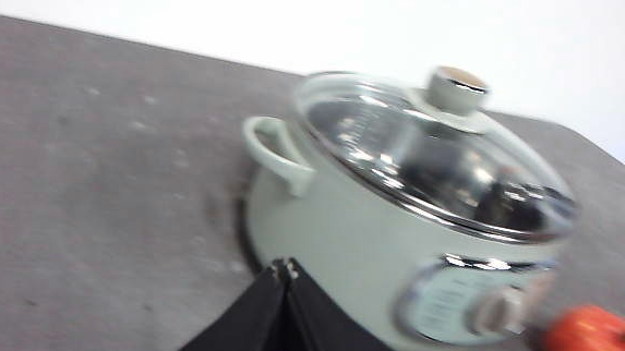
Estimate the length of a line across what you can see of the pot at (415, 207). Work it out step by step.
Physical size ~ 21.7 cm
Edges: (289, 118), (548, 287)
Apparent size = sqrt((548 - 289)**2 + (287 - 118)**2) = 309 px
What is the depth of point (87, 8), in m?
0.731
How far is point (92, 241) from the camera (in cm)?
38.7
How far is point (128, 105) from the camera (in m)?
0.594
